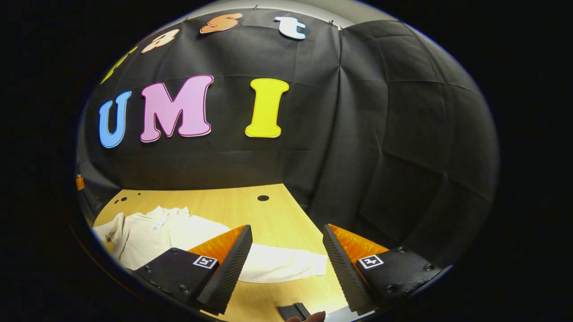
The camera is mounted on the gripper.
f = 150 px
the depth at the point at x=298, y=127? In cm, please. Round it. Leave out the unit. 70
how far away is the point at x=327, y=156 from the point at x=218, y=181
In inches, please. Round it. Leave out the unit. 23
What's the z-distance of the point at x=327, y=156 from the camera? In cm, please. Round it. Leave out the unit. 73
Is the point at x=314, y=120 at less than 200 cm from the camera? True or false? true
